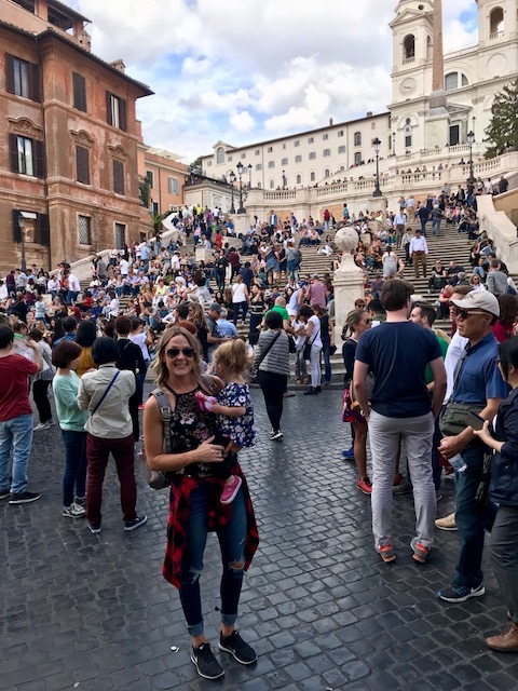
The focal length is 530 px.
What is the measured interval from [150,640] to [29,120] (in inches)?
1281

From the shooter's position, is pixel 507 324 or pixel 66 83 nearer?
pixel 507 324

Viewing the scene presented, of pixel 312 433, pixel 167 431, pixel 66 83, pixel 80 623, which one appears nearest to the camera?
pixel 167 431

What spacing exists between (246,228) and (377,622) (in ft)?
118

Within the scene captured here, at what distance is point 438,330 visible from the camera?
5.90 metres

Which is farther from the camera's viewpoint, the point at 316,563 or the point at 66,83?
the point at 66,83

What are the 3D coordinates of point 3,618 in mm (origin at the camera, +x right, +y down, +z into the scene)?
(-1783, 1904, 3688)

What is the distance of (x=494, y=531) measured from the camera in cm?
312

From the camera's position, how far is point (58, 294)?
21625mm

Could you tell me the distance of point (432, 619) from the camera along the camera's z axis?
3.46 meters

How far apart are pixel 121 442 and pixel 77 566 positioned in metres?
1.09

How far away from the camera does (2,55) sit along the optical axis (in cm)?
2866

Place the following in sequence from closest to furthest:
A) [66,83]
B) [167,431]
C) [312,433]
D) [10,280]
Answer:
1. [167,431]
2. [312,433]
3. [10,280]
4. [66,83]

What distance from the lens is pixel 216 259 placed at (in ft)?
71.6

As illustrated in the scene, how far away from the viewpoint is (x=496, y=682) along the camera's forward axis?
2896 millimetres

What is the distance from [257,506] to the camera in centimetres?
538

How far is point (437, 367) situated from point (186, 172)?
60.2 m

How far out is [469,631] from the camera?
131 inches

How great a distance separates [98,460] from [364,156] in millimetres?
78222

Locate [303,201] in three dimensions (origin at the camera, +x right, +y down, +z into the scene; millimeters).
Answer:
(3598, -11574, 42406)

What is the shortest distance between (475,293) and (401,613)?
7.26ft

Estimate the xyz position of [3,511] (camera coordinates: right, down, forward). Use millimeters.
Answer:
(-2671, 1733, 5523)

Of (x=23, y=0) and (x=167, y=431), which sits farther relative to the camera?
(x=23, y=0)
